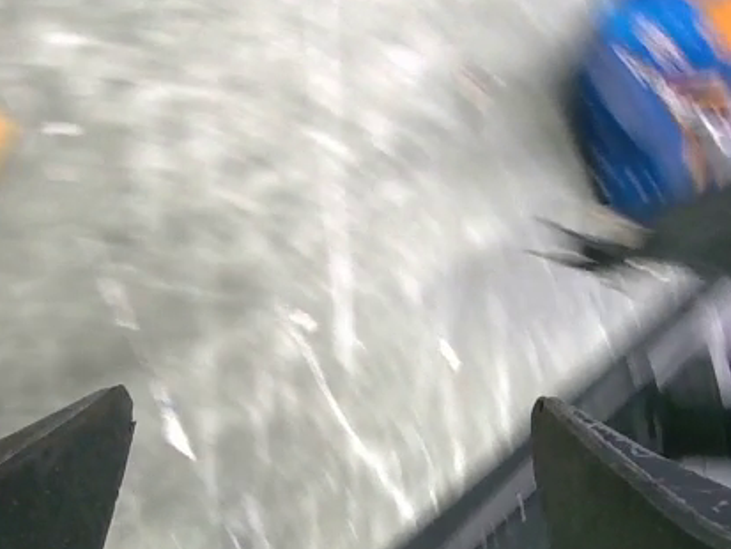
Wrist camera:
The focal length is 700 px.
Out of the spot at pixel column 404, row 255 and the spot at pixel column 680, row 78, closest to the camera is the spot at pixel column 404, row 255.
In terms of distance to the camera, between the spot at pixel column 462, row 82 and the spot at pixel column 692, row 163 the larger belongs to the spot at pixel column 692, row 163.
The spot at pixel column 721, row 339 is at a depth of 646mm.
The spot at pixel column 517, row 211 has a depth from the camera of 478mm.
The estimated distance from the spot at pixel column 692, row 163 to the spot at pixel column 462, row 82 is 204mm.
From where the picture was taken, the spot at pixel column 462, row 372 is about 423mm away.
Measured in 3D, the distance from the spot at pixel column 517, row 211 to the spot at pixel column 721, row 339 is 302mm.
